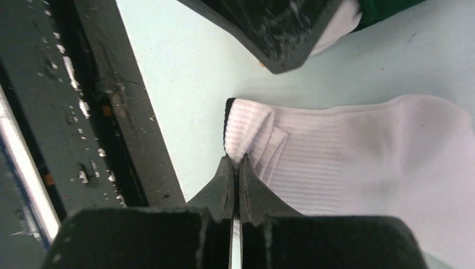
Q1. Should a hand pushing the white sock at (375, 159) toward the gripper rest on its left side, camera's view?
A1. No

Q2. Answer true or false: in the wrist camera view, the gripper is to the right of the dark green sock at (373, 11).
A2. False

Q3. Which of left or right would make the claim 'the dark green sock at (373, 11) isn't on the gripper's ___' a lie, judging by the camera view?
A3. Right

